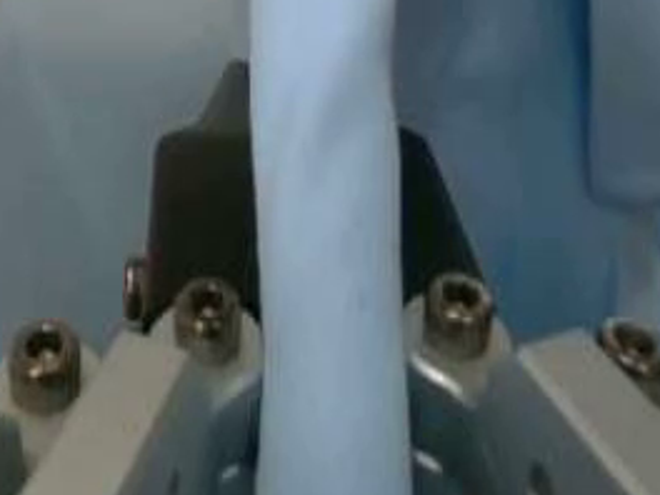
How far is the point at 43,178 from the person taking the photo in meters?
0.828

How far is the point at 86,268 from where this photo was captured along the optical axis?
88.7cm

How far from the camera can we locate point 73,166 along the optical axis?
32.92 inches

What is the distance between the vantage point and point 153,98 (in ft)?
2.526
